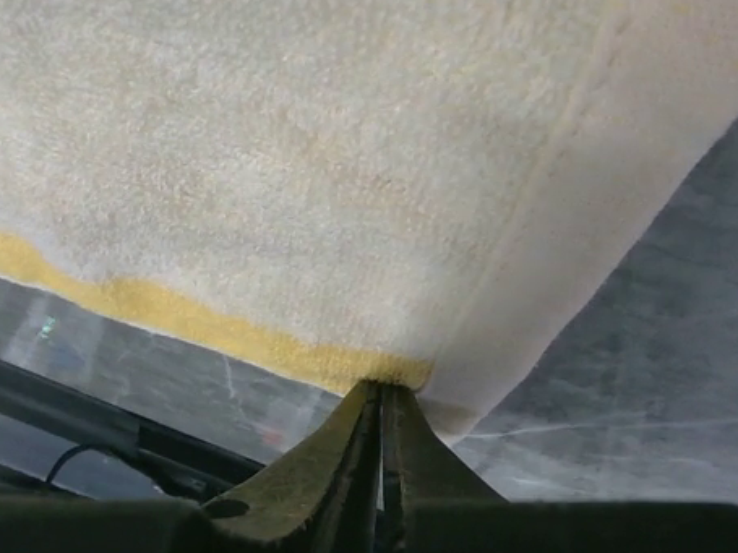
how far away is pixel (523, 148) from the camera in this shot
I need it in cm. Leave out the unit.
7.6
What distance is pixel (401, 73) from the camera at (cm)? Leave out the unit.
7.4
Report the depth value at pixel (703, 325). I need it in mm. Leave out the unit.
92
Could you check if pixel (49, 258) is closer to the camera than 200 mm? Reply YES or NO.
YES
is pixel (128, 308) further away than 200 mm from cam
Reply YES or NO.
NO
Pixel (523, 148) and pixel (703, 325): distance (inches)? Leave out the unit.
1.6
